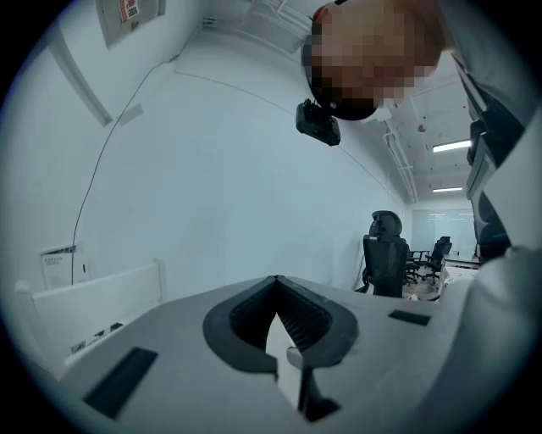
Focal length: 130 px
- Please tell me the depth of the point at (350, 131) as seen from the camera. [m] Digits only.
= 1.509
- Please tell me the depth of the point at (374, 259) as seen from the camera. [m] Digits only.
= 0.788
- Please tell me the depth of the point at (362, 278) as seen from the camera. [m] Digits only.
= 1.391
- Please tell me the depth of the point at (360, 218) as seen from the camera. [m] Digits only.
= 1.576
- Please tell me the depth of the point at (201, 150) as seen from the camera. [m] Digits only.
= 0.696
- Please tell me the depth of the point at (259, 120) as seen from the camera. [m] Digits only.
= 0.870
